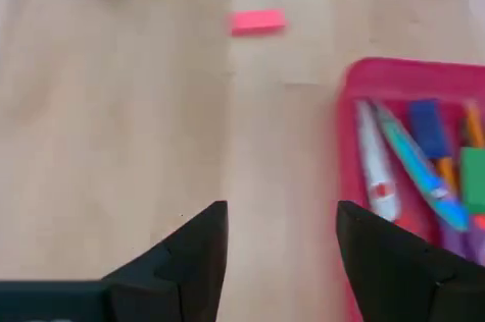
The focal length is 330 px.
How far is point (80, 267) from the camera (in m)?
0.214
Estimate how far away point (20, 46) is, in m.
0.275
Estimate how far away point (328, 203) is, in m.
0.240
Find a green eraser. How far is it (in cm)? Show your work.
Pixel: (478, 174)
Edges: (476, 147), (479, 213)
Size in pixels = sqrt((479 - 476)^2 + (213 - 147)^2) = 66 px
Real size: about 4.9 cm
Distance = focal length * real size / size in pixels = 330 * 4.9 / 66 = 24.5 cm
